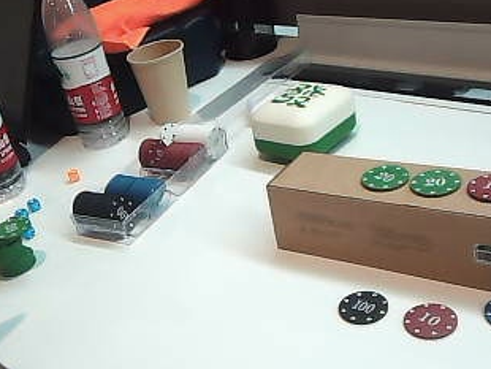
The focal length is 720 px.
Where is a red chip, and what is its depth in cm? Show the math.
Pixel: (428, 322)
Opposite edges: (404, 320), (456, 320)
Span in the image = 456 - 404 = 52 px
Physical span ≈ 3.7 cm
Depth = focal length * physical span / span in the image = 720 * 3.7 / 52 = 51.2 cm
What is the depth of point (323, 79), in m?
0.968
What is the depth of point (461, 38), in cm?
87.6
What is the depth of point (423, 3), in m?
0.930
